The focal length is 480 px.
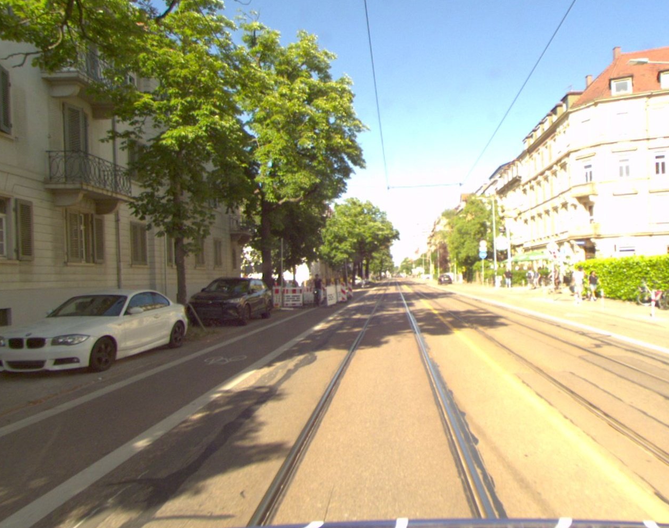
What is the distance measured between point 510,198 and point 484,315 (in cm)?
5245

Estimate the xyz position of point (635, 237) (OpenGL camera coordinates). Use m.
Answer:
(24.65, 2.19, -36.17)

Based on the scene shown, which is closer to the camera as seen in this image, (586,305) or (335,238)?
(586,305)

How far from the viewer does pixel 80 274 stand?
16.9 m

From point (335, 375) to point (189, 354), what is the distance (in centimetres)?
482

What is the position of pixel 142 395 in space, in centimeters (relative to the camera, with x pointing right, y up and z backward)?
(-277, -197, -764)

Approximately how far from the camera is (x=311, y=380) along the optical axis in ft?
25.3

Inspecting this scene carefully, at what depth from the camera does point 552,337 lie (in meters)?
10.4

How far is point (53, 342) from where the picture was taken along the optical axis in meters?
8.52

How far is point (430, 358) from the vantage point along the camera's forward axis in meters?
9.04

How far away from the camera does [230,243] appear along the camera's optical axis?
1190 inches

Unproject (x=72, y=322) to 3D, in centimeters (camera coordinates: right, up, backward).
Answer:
(-467, -109, -963)

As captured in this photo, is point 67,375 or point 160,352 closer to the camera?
point 67,375

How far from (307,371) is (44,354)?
414 cm

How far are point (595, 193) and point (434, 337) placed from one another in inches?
1318

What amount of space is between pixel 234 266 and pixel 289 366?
23533mm

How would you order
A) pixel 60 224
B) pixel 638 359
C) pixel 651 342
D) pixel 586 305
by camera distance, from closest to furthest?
1. pixel 638 359
2. pixel 651 342
3. pixel 60 224
4. pixel 586 305

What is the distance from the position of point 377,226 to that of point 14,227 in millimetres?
51013

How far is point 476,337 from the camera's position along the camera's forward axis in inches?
433

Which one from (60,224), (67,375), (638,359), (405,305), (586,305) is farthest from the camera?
(405,305)

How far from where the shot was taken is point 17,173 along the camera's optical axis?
14555 millimetres

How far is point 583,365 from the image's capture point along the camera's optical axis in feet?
24.2
